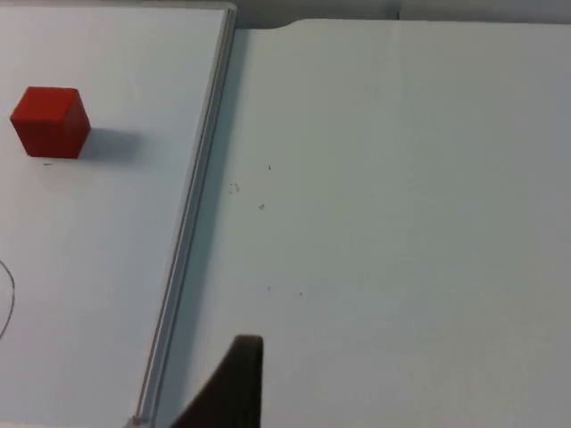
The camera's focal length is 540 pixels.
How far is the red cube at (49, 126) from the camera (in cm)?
53.2
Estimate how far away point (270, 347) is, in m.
0.424
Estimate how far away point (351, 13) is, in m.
0.758
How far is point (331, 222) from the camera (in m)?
0.504
